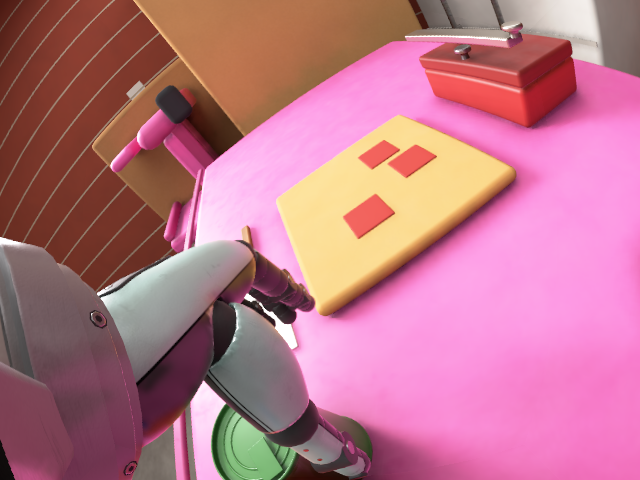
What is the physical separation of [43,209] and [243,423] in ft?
9.143

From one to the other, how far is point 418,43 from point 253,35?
589 millimetres

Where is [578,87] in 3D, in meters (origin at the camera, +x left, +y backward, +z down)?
(-0.389, -0.295, -0.230)

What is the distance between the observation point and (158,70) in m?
1.596

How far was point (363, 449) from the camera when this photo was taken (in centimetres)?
17.9

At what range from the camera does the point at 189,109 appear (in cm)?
98.4

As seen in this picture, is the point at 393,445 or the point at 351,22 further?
the point at 351,22

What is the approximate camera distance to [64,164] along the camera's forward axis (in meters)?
1.668

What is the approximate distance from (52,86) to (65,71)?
152mm

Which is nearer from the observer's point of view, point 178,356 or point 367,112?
point 178,356

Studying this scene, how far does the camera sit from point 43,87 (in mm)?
1308

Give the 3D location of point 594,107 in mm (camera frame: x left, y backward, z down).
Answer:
(-370, -259, -178)

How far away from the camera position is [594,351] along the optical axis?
0.142m

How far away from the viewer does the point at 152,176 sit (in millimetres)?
1410

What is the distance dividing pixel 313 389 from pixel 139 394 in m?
0.232

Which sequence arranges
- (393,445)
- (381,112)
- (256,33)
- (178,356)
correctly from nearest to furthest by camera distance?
(178,356) < (393,445) < (381,112) < (256,33)

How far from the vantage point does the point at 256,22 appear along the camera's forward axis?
2.920ft

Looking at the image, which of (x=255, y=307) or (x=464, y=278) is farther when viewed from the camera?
(x=464, y=278)

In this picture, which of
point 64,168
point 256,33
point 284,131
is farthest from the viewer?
point 64,168

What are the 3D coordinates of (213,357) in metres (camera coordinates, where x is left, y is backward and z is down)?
(0.031, -0.079, 0.034)

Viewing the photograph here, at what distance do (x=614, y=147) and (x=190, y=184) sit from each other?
5.450 ft

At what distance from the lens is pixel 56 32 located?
114.1cm

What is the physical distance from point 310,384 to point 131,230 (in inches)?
96.14
